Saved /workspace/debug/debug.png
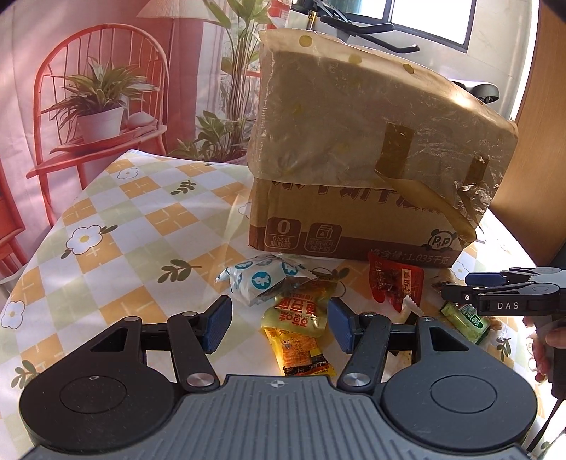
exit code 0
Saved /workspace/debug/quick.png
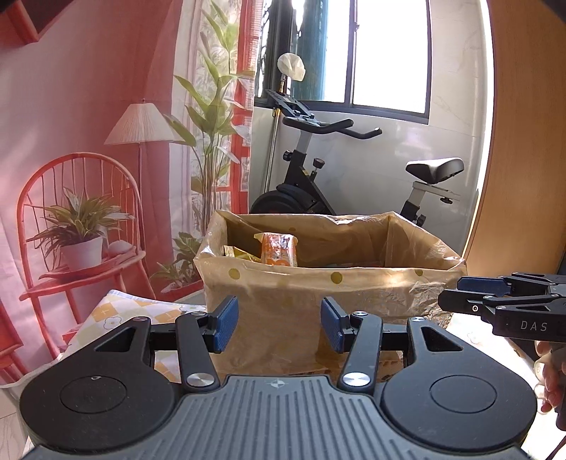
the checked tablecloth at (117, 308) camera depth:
474mm
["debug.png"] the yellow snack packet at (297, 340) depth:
214mm
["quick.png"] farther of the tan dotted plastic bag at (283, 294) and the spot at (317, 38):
The spot at (317, 38)
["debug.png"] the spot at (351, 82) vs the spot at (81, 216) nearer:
The spot at (351, 82)
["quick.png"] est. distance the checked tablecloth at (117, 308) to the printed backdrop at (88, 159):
411mm
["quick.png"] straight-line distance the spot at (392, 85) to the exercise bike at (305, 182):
783mm
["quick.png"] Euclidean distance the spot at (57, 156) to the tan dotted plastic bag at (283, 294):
679mm
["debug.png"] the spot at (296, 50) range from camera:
167mm
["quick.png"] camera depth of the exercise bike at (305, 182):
1243mm
